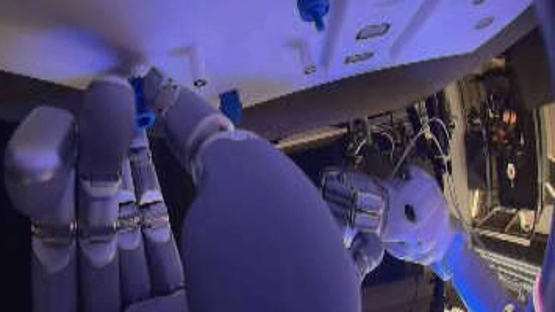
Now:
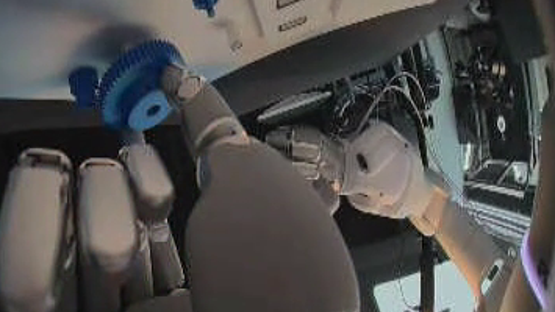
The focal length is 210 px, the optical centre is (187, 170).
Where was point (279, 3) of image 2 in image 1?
[359, 35]
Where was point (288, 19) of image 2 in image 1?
[357, 52]
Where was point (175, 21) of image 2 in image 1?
[261, 29]
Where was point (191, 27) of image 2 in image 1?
[269, 42]
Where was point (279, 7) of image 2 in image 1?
[358, 38]
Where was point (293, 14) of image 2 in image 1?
[364, 48]
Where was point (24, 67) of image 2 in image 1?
[78, 41]
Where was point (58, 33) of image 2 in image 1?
[135, 6]
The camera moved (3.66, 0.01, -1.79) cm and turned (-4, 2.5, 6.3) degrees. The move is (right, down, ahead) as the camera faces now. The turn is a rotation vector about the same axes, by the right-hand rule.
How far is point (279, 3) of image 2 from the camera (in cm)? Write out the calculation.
Match in image 1: (359, 35)
Lens distortion: too large to triangulate
Estimated depth ≈ 11.2 cm
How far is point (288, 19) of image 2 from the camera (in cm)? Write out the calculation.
Match in image 1: (357, 52)
Lens distortion: too large to triangulate
Estimated depth ≈ 13.3 cm
